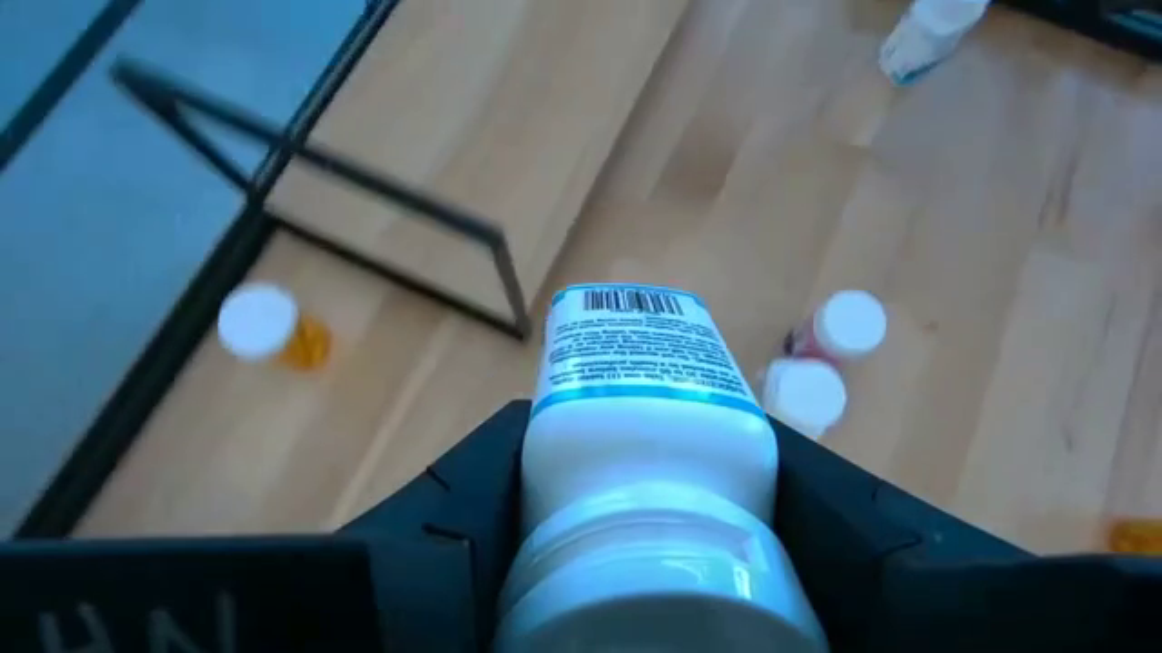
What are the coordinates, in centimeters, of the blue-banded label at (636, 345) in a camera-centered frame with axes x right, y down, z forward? 0.9, 0.2, 10.2
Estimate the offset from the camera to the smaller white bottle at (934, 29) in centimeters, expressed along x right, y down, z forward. 25.9, -22.5, 43.2
